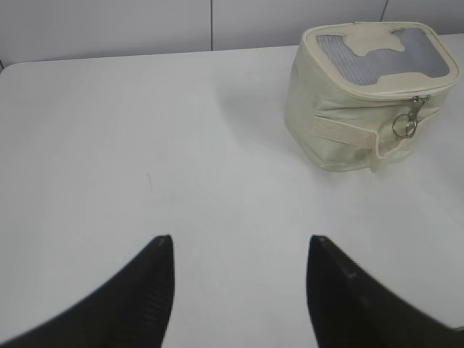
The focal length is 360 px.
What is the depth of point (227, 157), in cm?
52.3
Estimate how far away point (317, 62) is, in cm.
44.5
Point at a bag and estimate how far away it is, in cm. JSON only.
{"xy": [370, 83], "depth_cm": 42.5}
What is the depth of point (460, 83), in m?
0.655
